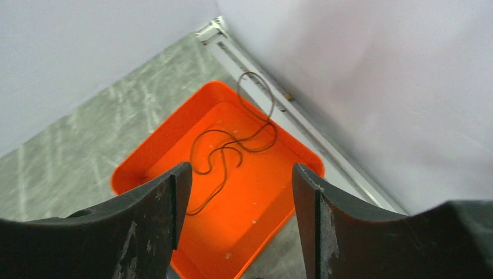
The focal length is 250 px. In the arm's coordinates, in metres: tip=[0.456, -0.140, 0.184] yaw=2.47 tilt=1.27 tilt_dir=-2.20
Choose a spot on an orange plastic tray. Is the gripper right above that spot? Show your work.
Orange plastic tray: pixel (227, 233)
Where the gripper would land: (263, 208)
Error right in the picture ≈ -0.045 m
Error up in the picture ≈ -0.029 m
Picture right, in the arm's axes = (cos(yaw), sin(yaw)) = (cos(2.47), sin(2.47)) = (-0.783, 0.622)
Picture up, in the arm's axes = (-sin(yaw), cos(yaw)) = (-0.622, -0.783)
Move = error right * picture right + error up * picture up = -0.045 * (-0.783, 0.622) + (-0.029) * (-0.622, -0.783) = (0.053, -0.005) m
New position = tip + move = (0.456, -0.140) + (0.053, -0.005) = (0.509, -0.145) m
Length of the move = sqrt(0.053^2 + (-0.005)^2) = 0.053 m
Lined up (within 0.02 m)? 0.053 >= 0.02, so no
